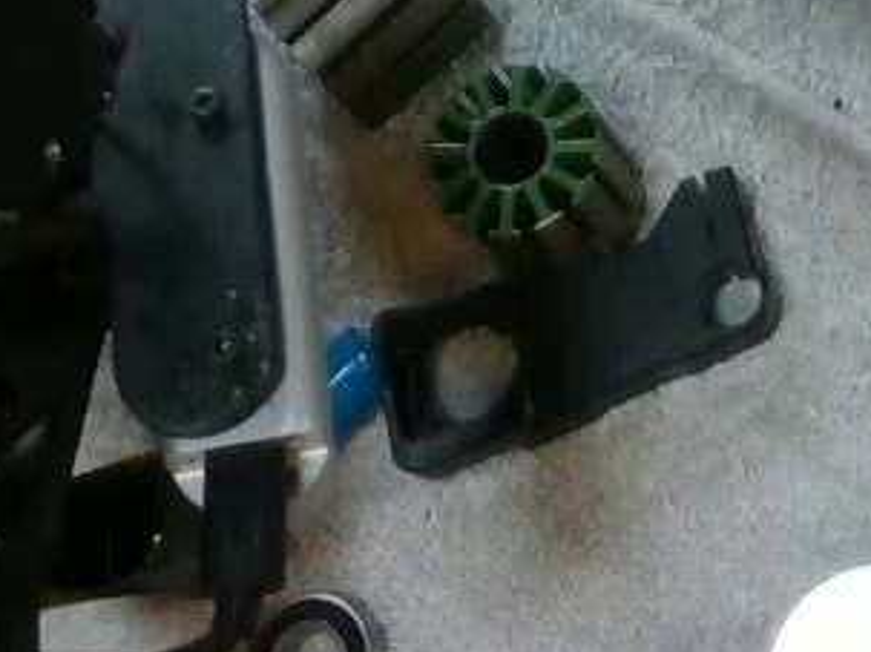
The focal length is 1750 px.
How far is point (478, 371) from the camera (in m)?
0.408
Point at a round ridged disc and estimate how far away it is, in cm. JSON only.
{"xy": [536, 176], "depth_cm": 37.6}
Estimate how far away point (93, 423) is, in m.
0.429
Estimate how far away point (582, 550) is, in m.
0.395
